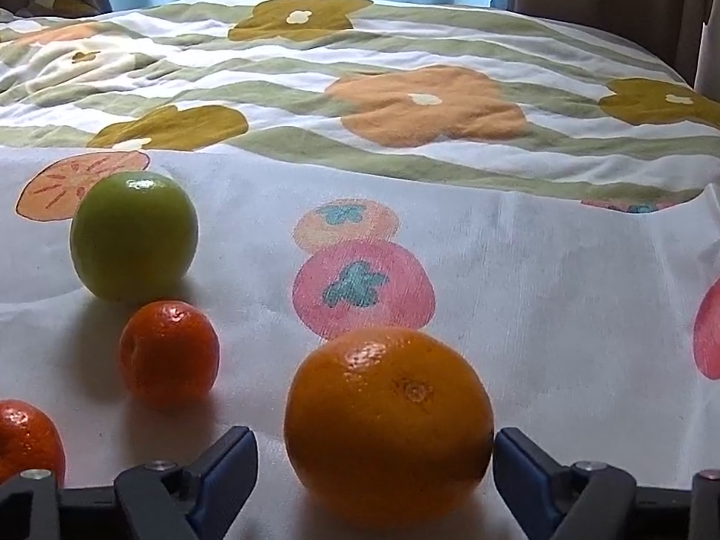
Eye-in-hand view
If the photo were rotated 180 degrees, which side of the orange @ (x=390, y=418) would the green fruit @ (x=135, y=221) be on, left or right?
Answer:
Right.
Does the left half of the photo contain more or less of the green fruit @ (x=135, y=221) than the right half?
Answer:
More.
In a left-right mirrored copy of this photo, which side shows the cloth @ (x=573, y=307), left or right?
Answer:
Left.
